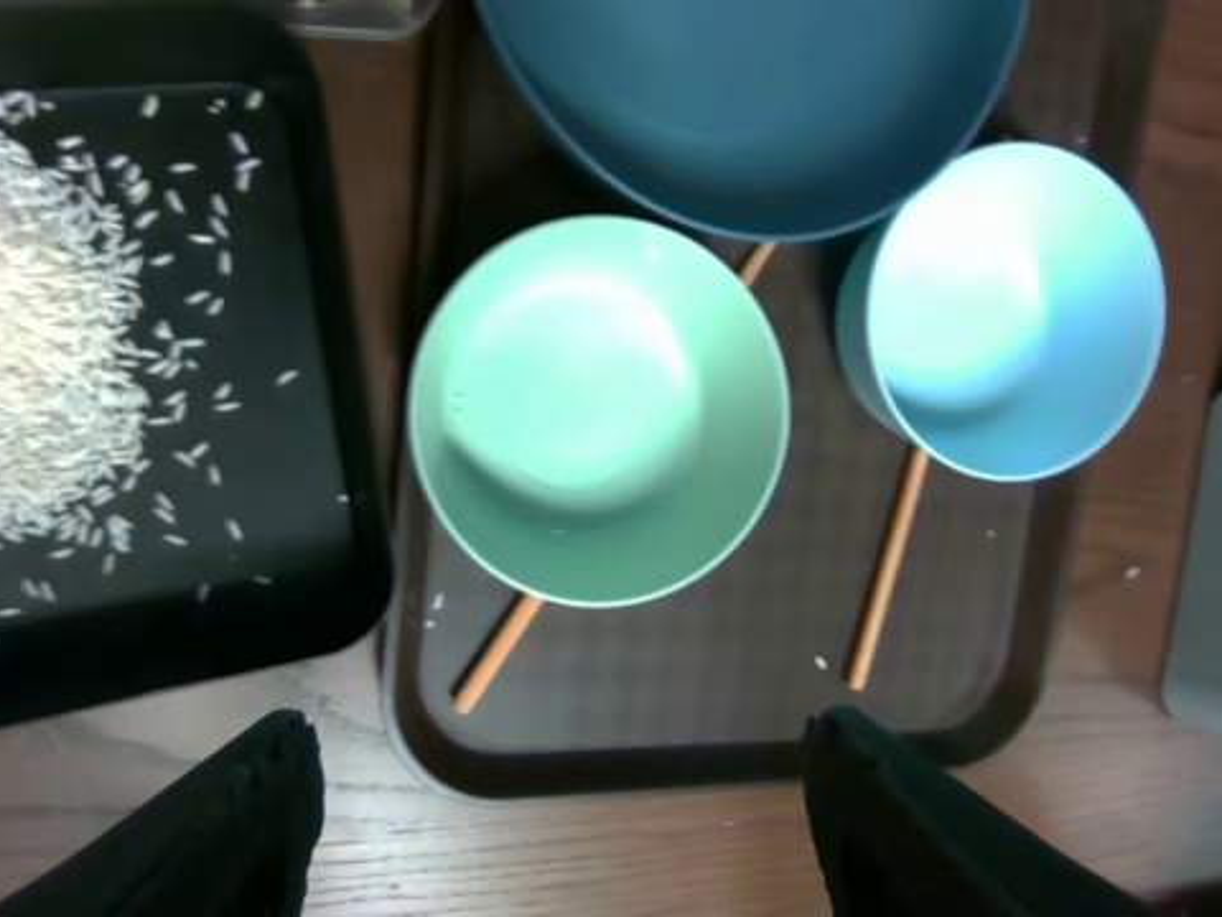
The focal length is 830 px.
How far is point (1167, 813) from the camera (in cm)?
43.5
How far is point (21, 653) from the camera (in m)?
0.258
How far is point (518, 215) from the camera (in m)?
0.288
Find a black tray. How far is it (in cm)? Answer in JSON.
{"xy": [128, 638], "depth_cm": 26.6}
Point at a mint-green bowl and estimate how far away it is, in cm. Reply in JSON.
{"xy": [596, 390], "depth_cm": 29.8}
